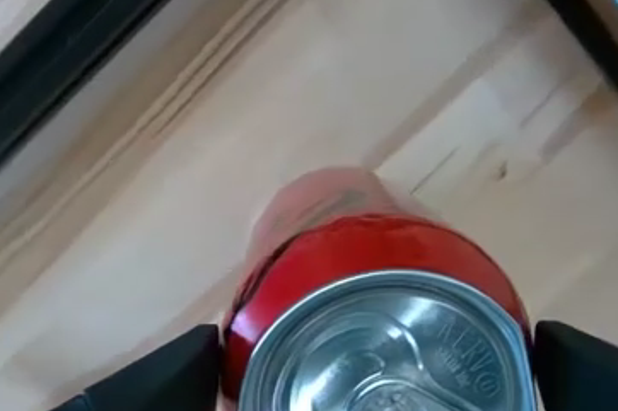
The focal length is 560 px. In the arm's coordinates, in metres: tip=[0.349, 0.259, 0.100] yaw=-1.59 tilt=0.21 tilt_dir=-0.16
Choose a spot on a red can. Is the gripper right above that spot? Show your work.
Red can: at (378, 387)
Where the gripper would land: (382, 350)
Error right in the image ≈ -0.003 m
Error up in the image ≈ -0.003 m
Image right, in the arm's axes = (cos(yaw), sin(yaw)) = (cos(-1.59), sin(-1.59)) = (-0.019, -1.000)
Image up, in the arm's axes = (-sin(yaw), cos(yaw)) = (1.000, -0.019)
Move = error right · image right + error up · image up = -0.003 · (-0.019, -1.000) + (-0.003) · (1.000, -0.019) = (-0.003, 0.003) m
New position = tip + move = (0.349, 0.259) + (-0.003, 0.003) = (0.346, 0.262) m
Distance to move = √((-0.003)² + 0.003²) = 0.004 m
Lined up (within 0.02 m)? 0.004 < 0.02, so yes
